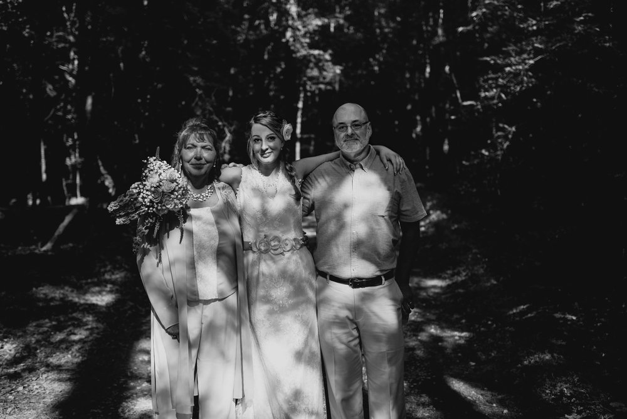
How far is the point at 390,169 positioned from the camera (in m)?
3.54

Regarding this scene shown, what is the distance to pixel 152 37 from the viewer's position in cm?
1023

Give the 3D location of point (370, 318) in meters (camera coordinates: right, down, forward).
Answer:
(0.42, 0.79, 3.38)

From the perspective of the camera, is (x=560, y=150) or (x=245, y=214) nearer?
(x=245, y=214)

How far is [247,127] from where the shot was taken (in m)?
3.65

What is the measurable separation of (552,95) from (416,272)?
4391 millimetres

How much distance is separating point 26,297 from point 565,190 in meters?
9.43

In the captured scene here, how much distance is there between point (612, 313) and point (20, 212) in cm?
1310

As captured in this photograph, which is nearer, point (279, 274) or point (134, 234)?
point (279, 274)

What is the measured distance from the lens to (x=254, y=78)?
18422mm

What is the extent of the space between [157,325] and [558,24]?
9.01m

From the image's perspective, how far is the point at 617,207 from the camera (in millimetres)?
7055

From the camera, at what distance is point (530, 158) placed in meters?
9.67

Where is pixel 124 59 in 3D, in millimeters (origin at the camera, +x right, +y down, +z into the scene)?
(-4257, -3382, 10469)

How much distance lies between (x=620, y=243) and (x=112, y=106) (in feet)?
33.3

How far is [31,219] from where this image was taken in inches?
474

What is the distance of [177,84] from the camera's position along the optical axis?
1102 cm

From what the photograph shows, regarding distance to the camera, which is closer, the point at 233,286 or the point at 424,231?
the point at 233,286

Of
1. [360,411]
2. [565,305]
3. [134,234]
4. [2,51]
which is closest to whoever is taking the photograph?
[360,411]

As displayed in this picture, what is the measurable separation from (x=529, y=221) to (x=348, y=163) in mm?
7848

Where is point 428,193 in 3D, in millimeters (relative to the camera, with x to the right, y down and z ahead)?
(4378, -608, 17688)

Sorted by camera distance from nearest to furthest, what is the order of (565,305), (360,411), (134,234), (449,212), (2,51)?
1. (360,411)
2. (565,305)
3. (2,51)
4. (134,234)
5. (449,212)

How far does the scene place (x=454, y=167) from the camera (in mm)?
17250
